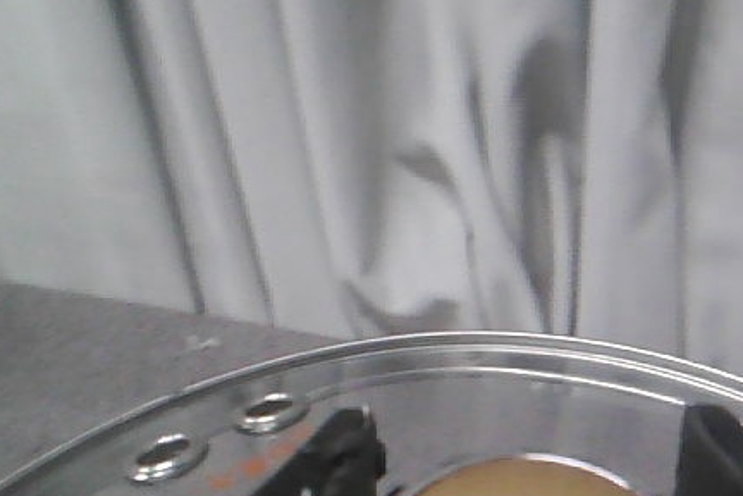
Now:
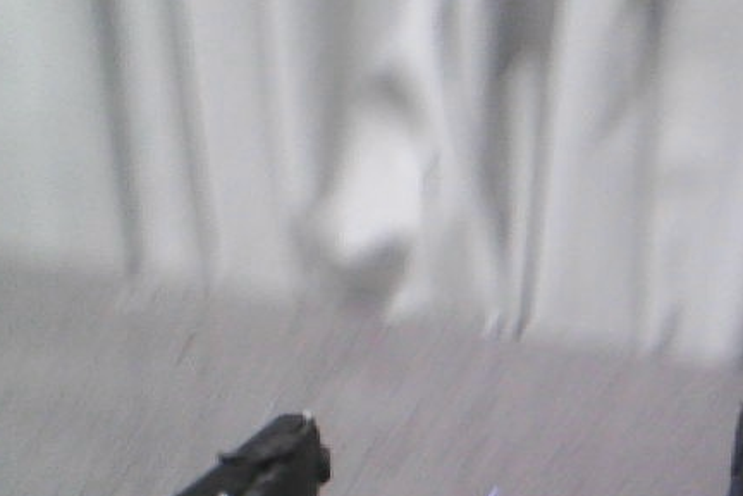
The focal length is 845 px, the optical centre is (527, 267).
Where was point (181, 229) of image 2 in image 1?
[241, 277]
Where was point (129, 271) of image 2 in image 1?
[195, 313]
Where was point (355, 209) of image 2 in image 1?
[404, 267]
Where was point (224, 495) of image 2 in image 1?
on the gripper
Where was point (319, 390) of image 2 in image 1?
hidden
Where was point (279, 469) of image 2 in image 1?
on the gripper
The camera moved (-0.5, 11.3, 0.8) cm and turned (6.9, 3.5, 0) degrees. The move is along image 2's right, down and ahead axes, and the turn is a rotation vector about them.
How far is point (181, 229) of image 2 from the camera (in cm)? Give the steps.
Match in image 1: (241, 277)
Lens distortion: small
With the camera's turn undone = (241, 277) rotated by (-6.9, -3.5, 0) degrees = (179, 381)
Disparity in y = 381 - 229 = 152 px
Pixels from centre = 381 - 267 = 114 px
Depth = (focal length * move down - pixels from centre * move ahead) / disparity = (845 * 11.3 - 114 * 0.8) / 152 = (9548.5 - 91.2) / 152 = 9457.3 / 152 = 62.2 cm
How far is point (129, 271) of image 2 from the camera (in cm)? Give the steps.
Match in image 1: (195, 313)
Lens distortion: small
With the camera's turn undone = (195, 313) rotated by (-6.9, -3.5, 0) degrees = (129, 419)
Disparity in y = 419 - 271 = 148 px
Pixels from centre = 419 - 267 = 152 px
Depth = (focal length * move down - pixels from centre * move ahead) / disparity = (845 * 11.3 - 152 * 0.8) / 148 = (9548.5 - 121.6) / 148 = 9426.9 / 148 = 63.7 cm
